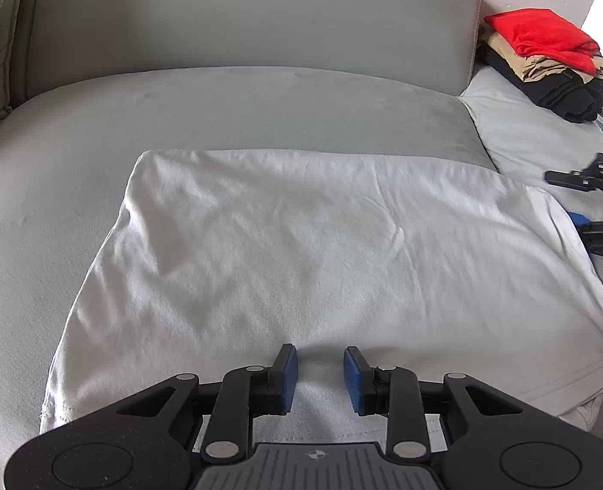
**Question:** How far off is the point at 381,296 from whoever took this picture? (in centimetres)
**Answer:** The depth is 19.1 cm.

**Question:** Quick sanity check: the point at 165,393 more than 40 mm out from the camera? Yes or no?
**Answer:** Yes.

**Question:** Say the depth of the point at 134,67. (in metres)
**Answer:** Estimated at 0.418 m.

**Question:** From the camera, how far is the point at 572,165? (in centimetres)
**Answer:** 30.1 cm from the camera.

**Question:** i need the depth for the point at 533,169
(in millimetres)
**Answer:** About 328 mm from the camera.

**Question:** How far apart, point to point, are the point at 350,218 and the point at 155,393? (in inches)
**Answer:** I get 7.3 in.

